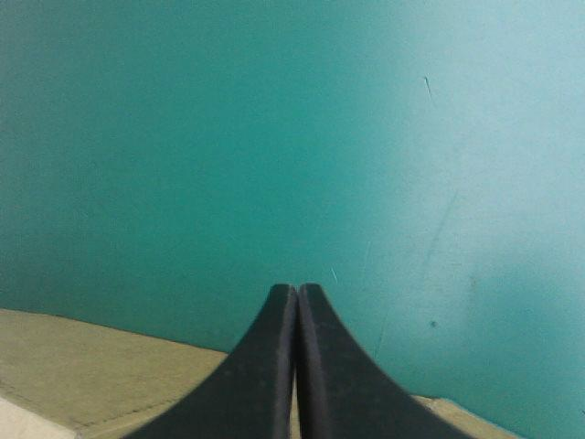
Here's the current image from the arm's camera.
(1) Relative to the gripper, how far over to the left or right is the cover @ <274, 137> in inches?
Solution: Left 0.6 inches.
(2) What depth would a depth sensor at the camera report for the cover @ <274, 137> in inches?
Solution: 14.9 inches.
